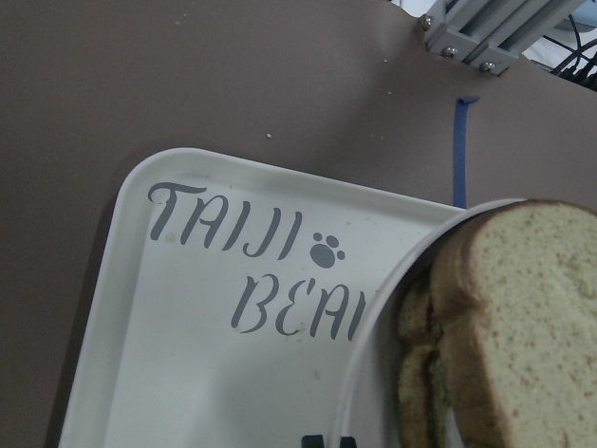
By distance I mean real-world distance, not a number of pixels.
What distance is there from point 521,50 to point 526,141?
64mm

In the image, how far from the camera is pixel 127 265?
205 mm

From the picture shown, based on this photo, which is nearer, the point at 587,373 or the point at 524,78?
the point at 587,373

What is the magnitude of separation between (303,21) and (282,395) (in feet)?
0.741

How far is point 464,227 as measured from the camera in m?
0.147

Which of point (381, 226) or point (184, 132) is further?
point (381, 226)

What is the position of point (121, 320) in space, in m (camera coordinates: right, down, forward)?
(-0.079, 0.043, 0.198)

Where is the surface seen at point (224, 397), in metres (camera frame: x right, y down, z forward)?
(-0.034, 0.080, 0.203)

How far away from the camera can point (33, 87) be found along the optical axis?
0.713ft

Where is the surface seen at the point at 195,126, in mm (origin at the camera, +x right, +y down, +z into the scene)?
(-55, -53, 239)

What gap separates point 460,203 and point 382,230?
0.064 m

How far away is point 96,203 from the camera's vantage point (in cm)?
21.1

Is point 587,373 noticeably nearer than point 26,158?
Yes

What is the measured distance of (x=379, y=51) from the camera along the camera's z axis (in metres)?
0.300

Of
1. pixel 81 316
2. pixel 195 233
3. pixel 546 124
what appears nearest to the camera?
pixel 81 316

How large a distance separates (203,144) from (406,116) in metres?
0.136

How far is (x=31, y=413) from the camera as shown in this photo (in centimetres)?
17.9

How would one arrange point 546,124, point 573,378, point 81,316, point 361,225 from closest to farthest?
point 573,378 < point 81,316 < point 361,225 < point 546,124

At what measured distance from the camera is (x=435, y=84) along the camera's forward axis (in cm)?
30.8

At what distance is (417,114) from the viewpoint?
0.295 metres

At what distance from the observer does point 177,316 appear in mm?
207

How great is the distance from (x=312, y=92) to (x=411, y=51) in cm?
8.9

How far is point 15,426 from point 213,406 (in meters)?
0.079
